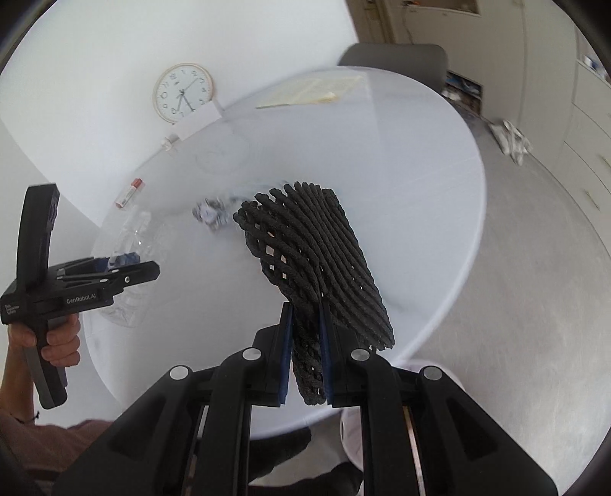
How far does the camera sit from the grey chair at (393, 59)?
It's roughly 0.589 m from the lens.
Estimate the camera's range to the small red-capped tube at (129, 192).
About 0.706 m.
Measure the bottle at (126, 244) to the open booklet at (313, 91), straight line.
0.723 m
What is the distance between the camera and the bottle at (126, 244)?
0.529 m, roughly.
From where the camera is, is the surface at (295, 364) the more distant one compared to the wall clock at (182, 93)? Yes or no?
no
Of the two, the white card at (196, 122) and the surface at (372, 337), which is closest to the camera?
The surface at (372, 337) is the nearer one.
